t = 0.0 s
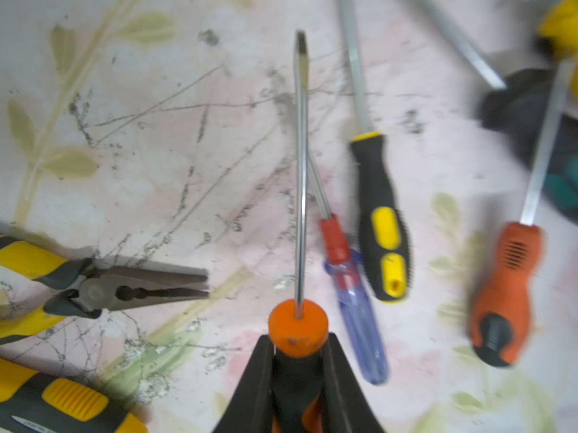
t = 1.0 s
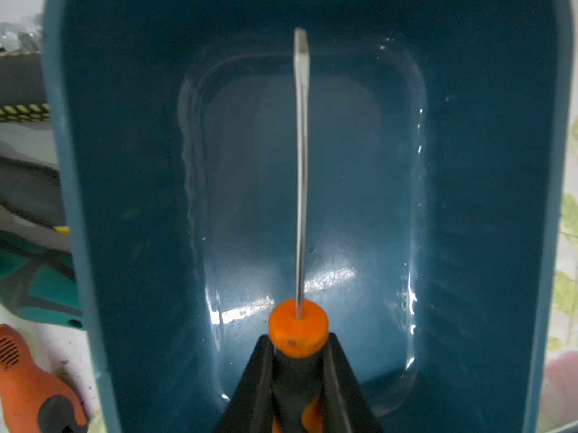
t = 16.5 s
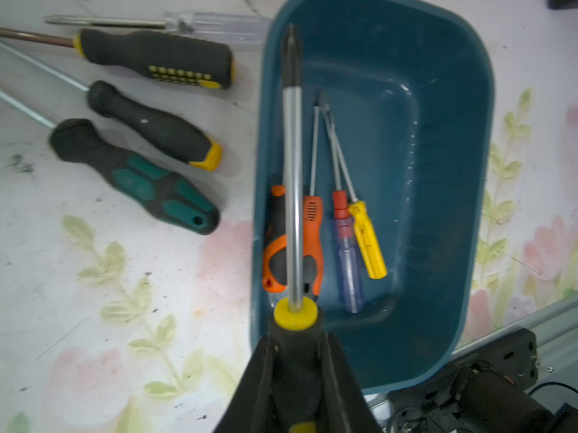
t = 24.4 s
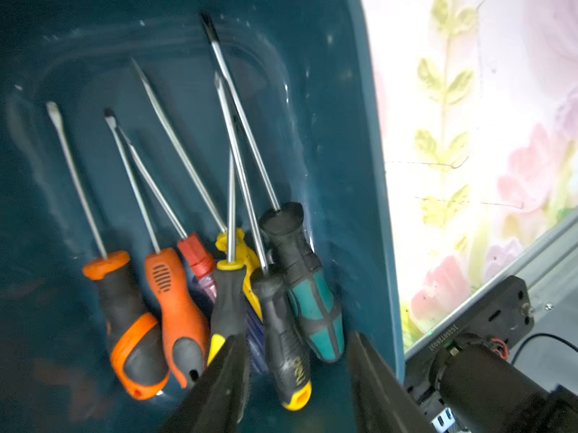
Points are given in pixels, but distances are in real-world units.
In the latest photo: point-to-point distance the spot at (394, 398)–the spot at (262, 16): 15.2 centimeters
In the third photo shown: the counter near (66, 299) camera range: 18.4 centimeters
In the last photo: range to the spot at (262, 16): 11.8 centimeters
